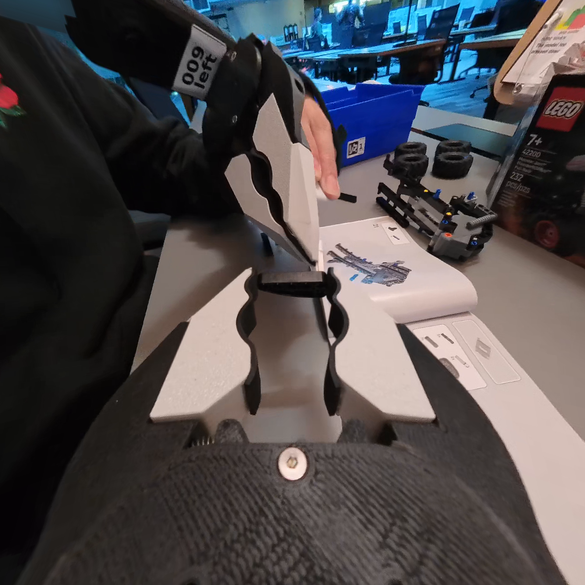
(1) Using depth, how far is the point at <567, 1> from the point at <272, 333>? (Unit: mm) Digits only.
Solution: 559
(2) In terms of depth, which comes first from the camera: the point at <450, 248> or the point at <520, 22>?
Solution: point at <450, 248>
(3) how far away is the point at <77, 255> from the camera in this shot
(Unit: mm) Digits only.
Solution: 235
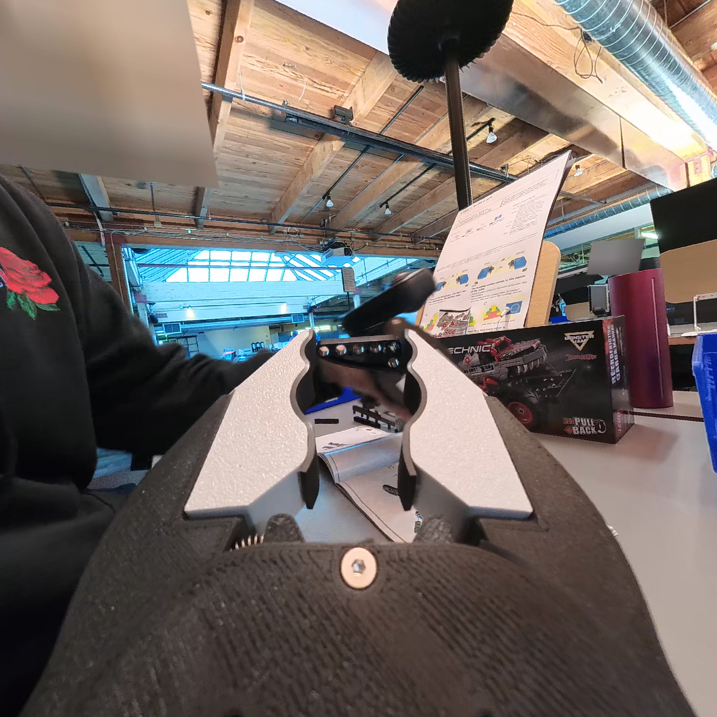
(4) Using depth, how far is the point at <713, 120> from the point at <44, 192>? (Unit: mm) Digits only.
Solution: 7694
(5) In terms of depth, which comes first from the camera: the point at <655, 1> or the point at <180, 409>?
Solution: point at <180, 409>
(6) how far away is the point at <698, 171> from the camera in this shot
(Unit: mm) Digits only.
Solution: 4429
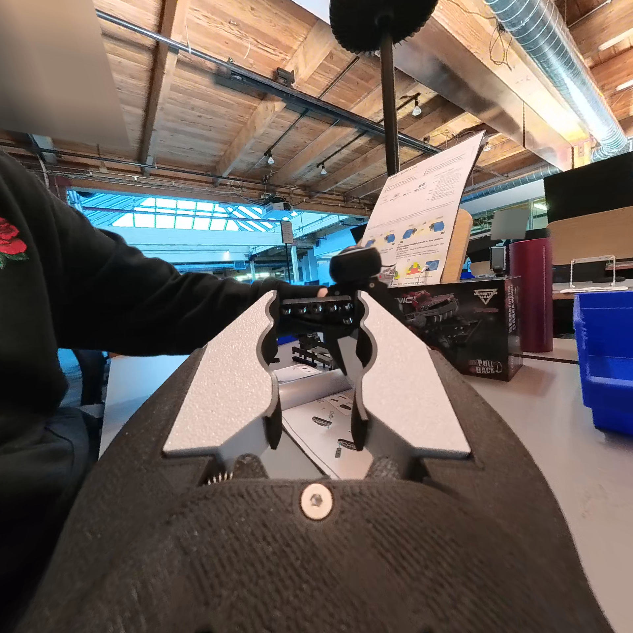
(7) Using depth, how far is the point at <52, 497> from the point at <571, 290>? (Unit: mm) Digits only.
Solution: 1806
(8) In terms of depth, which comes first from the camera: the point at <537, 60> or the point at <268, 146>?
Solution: point at <537, 60>
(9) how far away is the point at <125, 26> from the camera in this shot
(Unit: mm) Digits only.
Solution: 2031
